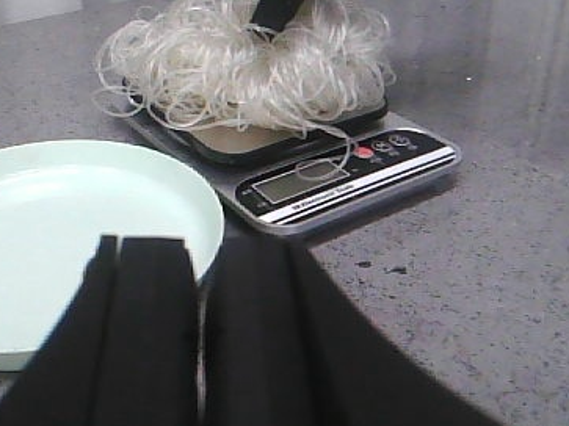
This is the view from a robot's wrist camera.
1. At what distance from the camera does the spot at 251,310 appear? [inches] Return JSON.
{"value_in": 4.0}
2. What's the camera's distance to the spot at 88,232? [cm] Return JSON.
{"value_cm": 41.4}
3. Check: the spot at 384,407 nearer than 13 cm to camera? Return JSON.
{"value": true}
